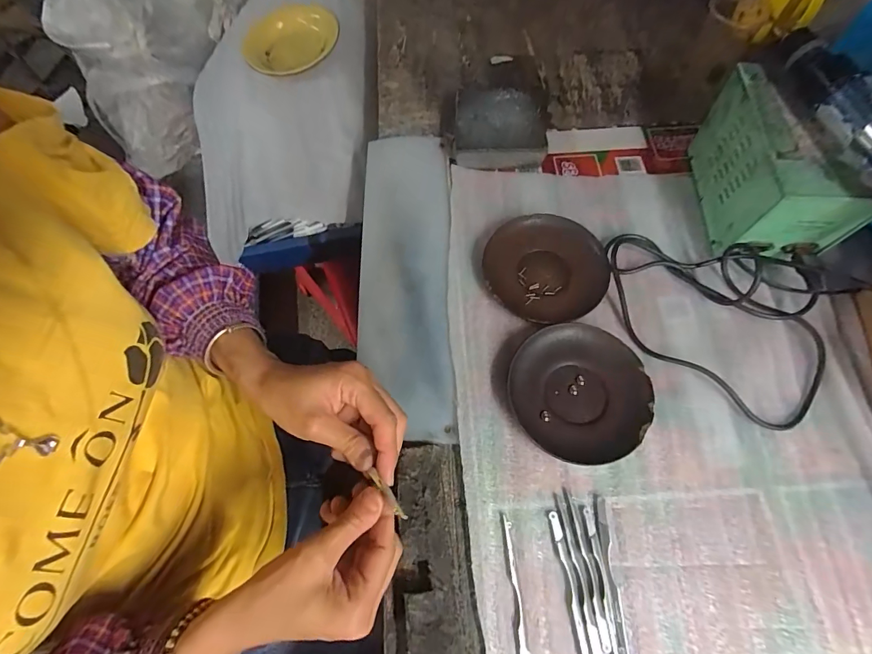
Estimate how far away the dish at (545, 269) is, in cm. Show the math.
Edges: (481, 269), (610, 269)
True size ≈ 12.5 cm
Apparent size = 610 - 481 = 129 px
Focal length ≈ 410 px
Depth = focal length * true size / apparent size = 410 * 12.5 / 129 = 39.7 cm
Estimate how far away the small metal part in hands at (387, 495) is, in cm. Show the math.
Edges: (368, 469), (407, 519)
True size ≈ 4.4 cm
Apparent size = sqrt((407 - 368)^2 + (519 - 469)^2) = 63 px
Depth = focal length * true size / apparent size = 410 * 4.4 / 63 = 28.6 cm
